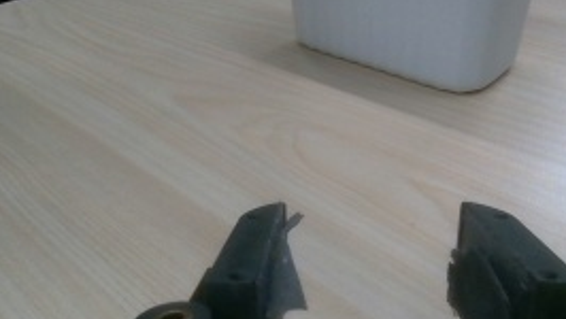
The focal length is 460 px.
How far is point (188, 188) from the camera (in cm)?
21.4
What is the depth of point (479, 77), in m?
0.26
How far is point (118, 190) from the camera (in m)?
0.21
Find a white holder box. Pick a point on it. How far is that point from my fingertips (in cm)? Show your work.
Where the fingertips would meet: pixel (367, 235), depth ≈ 11.2 cm
White holder box: pixel (413, 9), depth ≈ 24.5 cm
Ahead = object depth - fingertip depth = 24.5 - 11.2 = 13.3 cm
Right of the fingertips ≈ 3.5 cm
Down from the fingertips ≈ -11.2 cm
Straight-line distance = √(ahead² + right² + down²) = √(13.3² + 3.5² + (-11.2)²) = 17.7 cm
